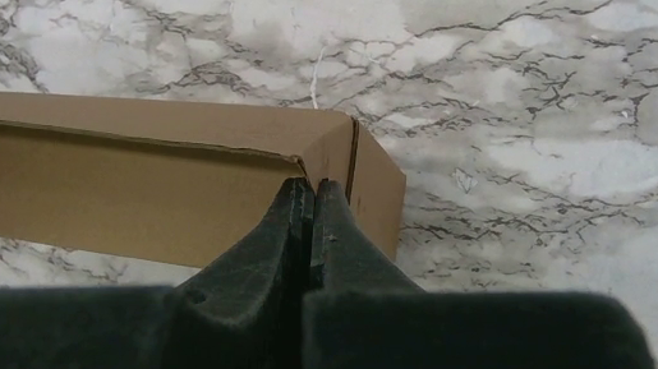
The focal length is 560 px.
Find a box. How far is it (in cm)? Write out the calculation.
Pixel: (139, 178)
Edges: (92, 251), (101, 98)
Span in the image = sqrt((101 - 92)**2 + (251 - 98)**2) = 153 px
True span ~ 5.5 cm
Distance from the camera = focal length * true span / span in the image = 560 * 5.5 / 153 = 20.1 cm
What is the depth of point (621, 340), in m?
0.031
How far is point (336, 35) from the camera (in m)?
0.272
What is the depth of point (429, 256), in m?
0.248
